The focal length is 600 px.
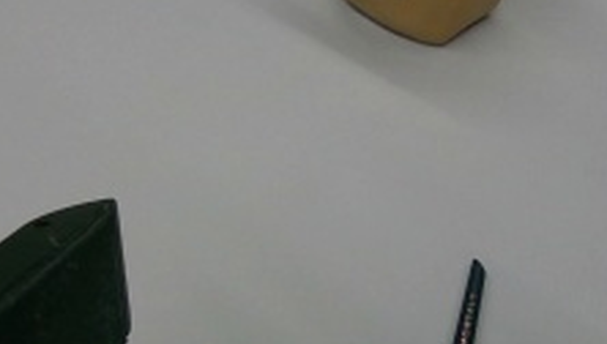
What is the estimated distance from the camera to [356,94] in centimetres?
26.1

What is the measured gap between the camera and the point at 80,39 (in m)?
0.293

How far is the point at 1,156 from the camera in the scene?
24.1 centimetres

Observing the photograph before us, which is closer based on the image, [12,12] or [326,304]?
[326,304]

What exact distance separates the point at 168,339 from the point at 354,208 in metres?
0.078

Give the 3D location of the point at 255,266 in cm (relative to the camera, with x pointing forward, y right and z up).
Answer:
(20.2, -1.6, -3.2)

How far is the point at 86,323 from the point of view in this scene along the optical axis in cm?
7.8

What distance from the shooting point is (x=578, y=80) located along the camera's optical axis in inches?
10.34

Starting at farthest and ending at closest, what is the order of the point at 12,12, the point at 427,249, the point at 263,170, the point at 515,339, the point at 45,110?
the point at 12,12 → the point at 45,110 → the point at 263,170 → the point at 427,249 → the point at 515,339

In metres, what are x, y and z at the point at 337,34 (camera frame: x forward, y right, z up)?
(0.292, 0.017, 0.068)

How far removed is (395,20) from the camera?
282 mm

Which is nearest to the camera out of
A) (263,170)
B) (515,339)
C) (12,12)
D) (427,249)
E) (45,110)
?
(515,339)

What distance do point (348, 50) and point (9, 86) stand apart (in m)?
0.150

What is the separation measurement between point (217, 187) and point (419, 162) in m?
0.078

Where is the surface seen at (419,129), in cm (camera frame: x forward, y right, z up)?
(24.4, 4.9, 1.8)

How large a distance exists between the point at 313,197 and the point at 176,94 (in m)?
0.084

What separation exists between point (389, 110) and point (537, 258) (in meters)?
0.089

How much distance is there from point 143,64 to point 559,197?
0.620 feet

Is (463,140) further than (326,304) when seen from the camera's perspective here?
Yes

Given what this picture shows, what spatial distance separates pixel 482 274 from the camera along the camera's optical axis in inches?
7.56

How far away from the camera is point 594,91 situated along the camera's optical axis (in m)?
0.257

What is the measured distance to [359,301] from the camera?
190 millimetres

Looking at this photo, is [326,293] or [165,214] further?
[165,214]
